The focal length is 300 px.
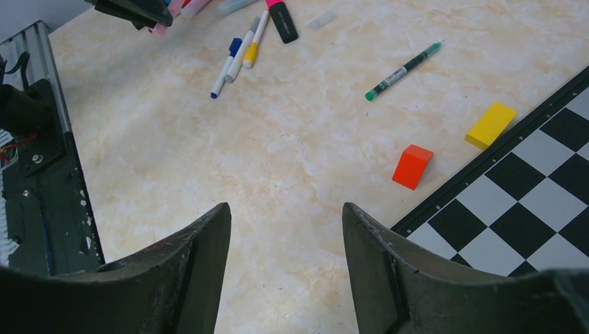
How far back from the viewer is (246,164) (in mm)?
370

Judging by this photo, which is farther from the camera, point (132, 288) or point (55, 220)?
point (55, 220)

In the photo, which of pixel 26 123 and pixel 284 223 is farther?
pixel 26 123

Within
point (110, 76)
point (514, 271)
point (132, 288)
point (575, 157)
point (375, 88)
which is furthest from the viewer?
point (110, 76)

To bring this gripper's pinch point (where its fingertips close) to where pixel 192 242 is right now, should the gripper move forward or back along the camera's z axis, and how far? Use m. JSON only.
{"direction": "back", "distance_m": 0.055}

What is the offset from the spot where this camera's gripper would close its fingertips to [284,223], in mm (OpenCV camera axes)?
(-7, 39, 178)

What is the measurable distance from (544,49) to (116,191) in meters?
0.554

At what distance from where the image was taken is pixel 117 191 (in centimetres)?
40.0

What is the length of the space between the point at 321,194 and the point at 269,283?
107 millimetres

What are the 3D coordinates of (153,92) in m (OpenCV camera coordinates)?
(-0.220, -0.119, 0.464)

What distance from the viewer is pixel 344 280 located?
28.9 centimetres

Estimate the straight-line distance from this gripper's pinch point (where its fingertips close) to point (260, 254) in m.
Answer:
0.187

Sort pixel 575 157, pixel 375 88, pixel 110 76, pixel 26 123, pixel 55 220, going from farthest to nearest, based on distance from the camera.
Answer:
1. pixel 110 76
2. pixel 26 123
3. pixel 55 220
4. pixel 375 88
5. pixel 575 157

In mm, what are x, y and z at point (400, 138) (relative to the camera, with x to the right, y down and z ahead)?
(119, -35, 337)

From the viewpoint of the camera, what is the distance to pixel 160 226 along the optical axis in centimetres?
36.2

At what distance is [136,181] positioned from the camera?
40.0 cm

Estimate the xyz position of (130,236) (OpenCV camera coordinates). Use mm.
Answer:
(-201, 83, 365)

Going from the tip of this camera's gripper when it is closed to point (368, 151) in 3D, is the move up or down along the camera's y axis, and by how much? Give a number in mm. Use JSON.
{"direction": "up", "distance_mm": 40}

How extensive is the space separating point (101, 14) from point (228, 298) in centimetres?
61.7

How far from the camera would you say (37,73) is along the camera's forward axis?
1.823 ft

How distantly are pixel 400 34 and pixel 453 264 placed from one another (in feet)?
1.283

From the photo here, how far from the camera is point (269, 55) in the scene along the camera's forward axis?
0.437 metres

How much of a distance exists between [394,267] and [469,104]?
1.058ft

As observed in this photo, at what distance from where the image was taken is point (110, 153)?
432 mm

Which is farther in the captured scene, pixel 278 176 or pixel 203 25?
pixel 203 25

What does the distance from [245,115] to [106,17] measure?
424 mm

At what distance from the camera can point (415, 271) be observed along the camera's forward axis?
7.0 centimetres
